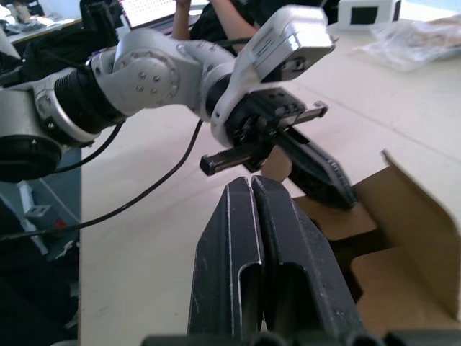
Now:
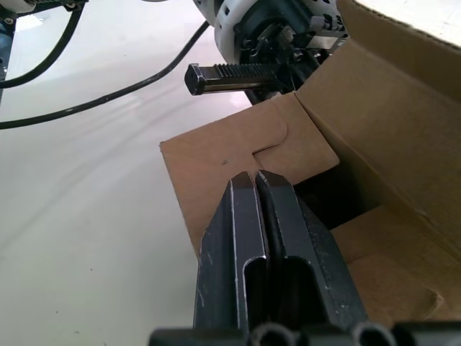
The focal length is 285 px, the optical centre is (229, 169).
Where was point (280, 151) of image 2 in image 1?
hidden
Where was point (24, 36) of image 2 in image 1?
hidden
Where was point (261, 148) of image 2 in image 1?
hidden
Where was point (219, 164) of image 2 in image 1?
hidden
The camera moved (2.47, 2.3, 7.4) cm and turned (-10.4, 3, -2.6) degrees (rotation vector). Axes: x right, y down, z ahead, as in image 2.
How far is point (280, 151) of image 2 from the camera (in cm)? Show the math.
Same point in image 1: hidden, so can't triangulate
Depth ≈ 11.1 cm
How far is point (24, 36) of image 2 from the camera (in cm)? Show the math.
Same point in image 1: hidden, so can't triangulate
Depth ≈ 37.7 cm
